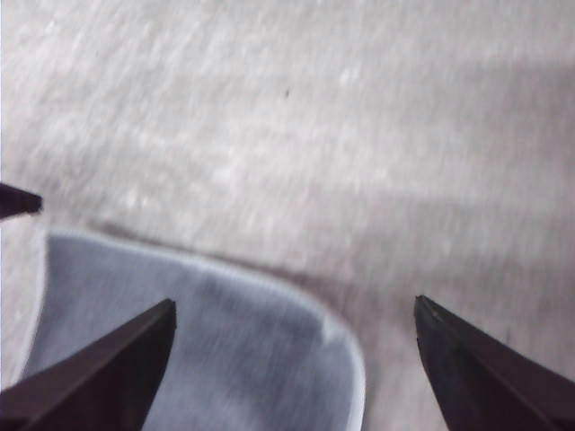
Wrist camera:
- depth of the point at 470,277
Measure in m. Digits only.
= 0.164
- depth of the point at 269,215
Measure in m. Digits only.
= 0.226
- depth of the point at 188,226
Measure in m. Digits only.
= 0.255
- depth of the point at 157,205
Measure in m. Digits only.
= 0.276
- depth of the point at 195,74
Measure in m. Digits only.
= 0.299
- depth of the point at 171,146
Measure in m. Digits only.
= 0.288
